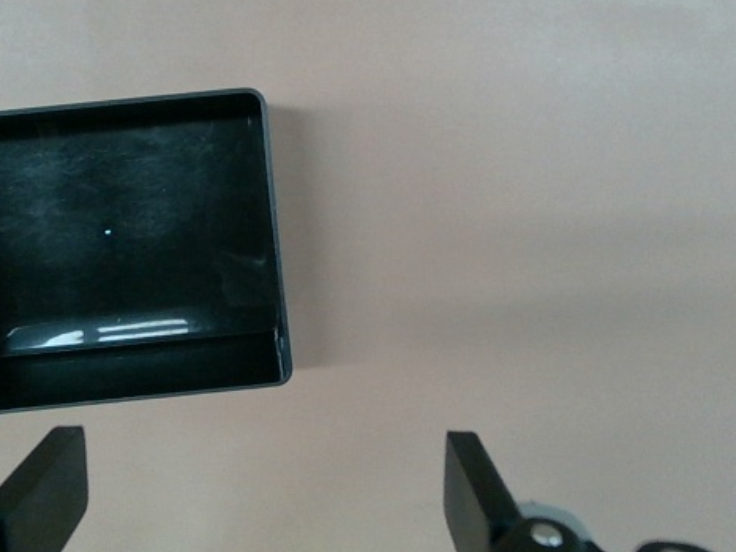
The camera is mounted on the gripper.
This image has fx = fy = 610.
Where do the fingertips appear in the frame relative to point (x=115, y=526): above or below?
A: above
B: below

A: above

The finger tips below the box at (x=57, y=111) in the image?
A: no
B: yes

B: yes

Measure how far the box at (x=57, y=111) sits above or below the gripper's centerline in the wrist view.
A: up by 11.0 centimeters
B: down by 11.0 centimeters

A: up by 11.0 centimeters

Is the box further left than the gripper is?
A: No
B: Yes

B: Yes

